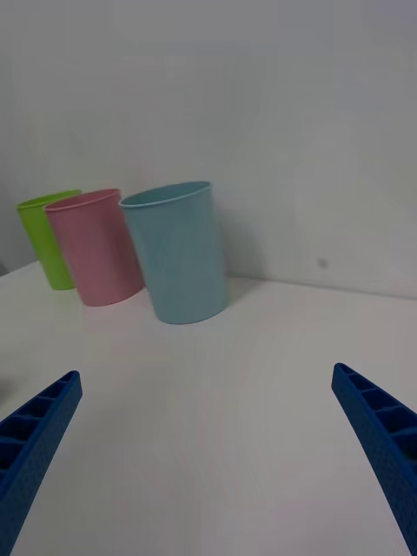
Relative to the spot at (305, 496), the spot at (248, 71) is further back by 229 mm.
From the look of it, the spot at (177, 334) is 556 mm from the camera.
The spot at (168, 284) sits 544 mm from the camera.
The picture puts the spot at (135, 183) at a depth of 759 mm.
From the viewpoint of this photo, the spot at (137, 284) is 734 mm away.
The spot at (135, 183) and the spot at (177, 334) are 381 mm apart.
Measured from the camera, the spot at (69, 403) is 136 mm away.
